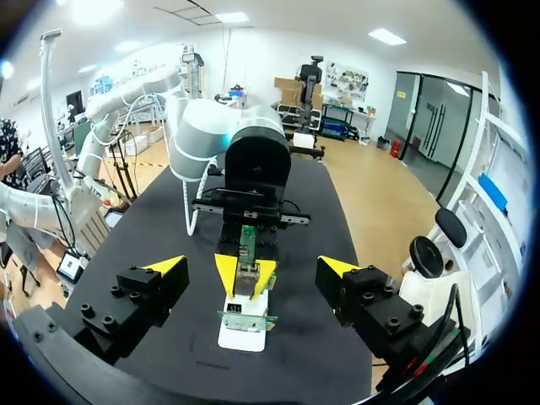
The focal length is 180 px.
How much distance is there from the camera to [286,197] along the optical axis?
1.861 feet

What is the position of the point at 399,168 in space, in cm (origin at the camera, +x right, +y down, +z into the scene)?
(288.8, -58.8, 278.6)

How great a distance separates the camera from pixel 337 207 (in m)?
0.54

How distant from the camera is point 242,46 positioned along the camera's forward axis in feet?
8.82

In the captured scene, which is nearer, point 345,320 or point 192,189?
point 345,320

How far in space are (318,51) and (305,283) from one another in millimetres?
4270

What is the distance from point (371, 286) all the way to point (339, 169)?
2.66 meters

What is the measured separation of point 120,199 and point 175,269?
2.15 m

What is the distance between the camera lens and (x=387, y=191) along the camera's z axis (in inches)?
81.37

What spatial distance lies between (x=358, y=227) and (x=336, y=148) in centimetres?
204.2

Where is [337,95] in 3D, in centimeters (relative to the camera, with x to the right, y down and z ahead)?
(183.0, -234.6, 335.2)

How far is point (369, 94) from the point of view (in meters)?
3.22

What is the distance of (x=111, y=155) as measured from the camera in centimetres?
244.9

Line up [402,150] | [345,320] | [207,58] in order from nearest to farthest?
[345,320], [207,58], [402,150]

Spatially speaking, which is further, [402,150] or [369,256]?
[402,150]

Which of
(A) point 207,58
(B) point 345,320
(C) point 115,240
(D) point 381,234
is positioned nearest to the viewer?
(B) point 345,320

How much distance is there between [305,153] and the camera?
7.727 feet

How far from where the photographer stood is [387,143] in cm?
345.5

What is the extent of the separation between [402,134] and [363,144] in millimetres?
1228

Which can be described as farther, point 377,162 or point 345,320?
point 377,162

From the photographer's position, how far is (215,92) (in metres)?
3.31

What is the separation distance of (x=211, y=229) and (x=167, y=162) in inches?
90.08

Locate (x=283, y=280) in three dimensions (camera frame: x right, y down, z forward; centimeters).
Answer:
(5.2, 17.5, 34.2)
